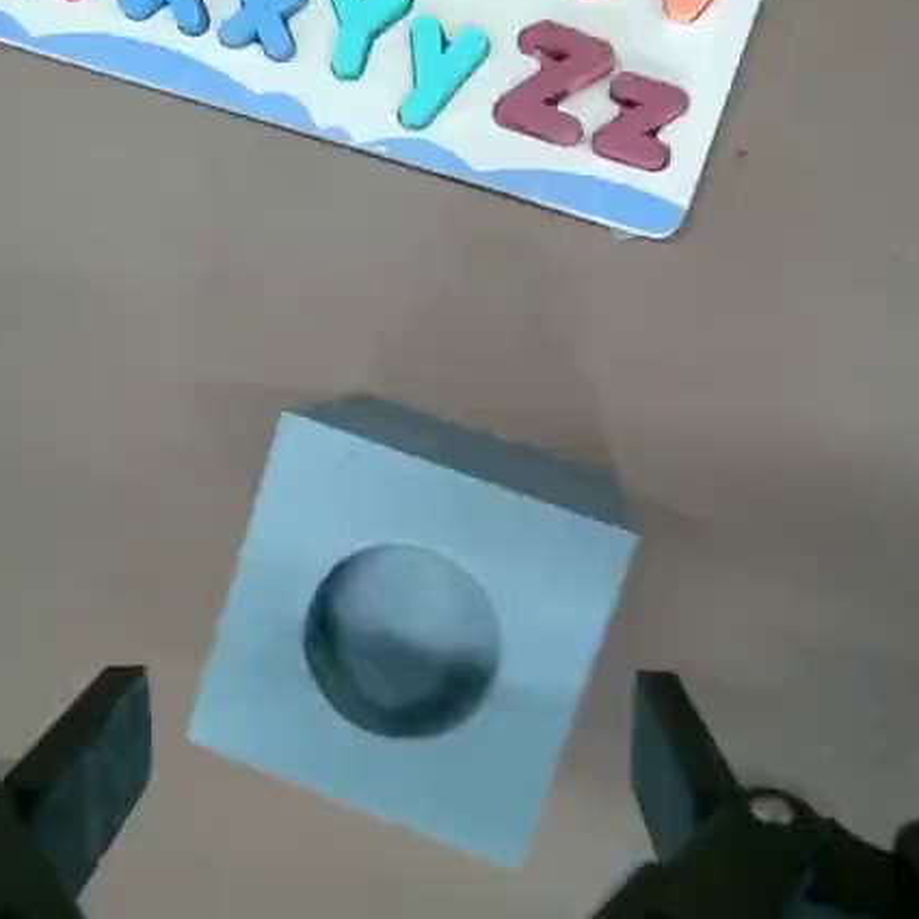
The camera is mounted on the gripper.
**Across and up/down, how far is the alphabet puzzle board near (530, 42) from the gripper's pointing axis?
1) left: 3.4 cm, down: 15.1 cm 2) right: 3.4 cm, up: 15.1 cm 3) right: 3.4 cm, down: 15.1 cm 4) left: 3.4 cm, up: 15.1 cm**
2

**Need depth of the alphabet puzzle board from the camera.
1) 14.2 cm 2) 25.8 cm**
2

